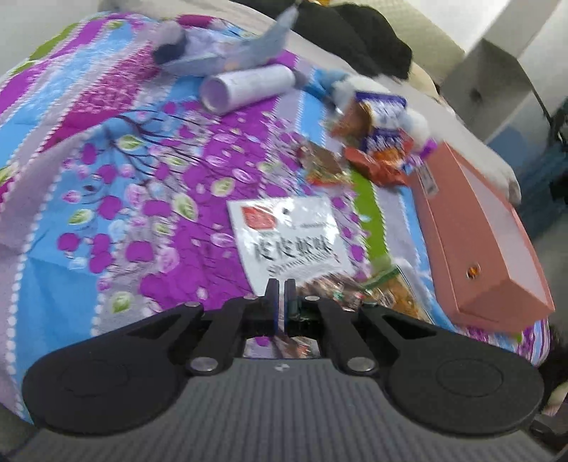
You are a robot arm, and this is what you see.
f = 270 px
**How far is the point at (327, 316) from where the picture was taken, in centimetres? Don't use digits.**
Nine centimetres.

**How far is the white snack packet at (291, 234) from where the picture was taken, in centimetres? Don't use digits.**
Twenty-six centimetres.

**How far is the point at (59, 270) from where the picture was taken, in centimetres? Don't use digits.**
Fourteen centimetres.

